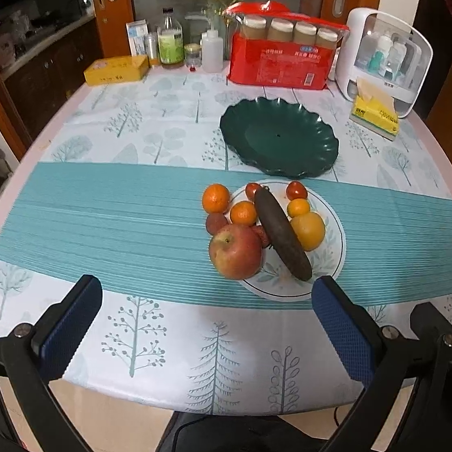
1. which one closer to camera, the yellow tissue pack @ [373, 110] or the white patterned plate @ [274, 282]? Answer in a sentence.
In this photo, of the yellow tissue pack @ [373, 110] and the white patterned plate @ [274, 282], the one closer to the camera is the white patterned plate.
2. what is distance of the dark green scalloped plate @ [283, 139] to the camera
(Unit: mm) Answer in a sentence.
From the viewpoint of this photo, the dark green scalloped plate @ [283, 139] is 466 millimetres away.
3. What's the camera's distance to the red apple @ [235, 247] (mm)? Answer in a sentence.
Measured from the camera, the red apple @ [235, 247] is 284 millimetres away.
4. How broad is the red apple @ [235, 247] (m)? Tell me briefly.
Edge to edge, the red apple @ [235, 247] spans 0.064 metres.
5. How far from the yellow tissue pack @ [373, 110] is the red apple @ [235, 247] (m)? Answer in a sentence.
A straight line from the red apple @ [235, 247] to the yellow tissue pack @ [373, 110] would be 0.516 metres long.
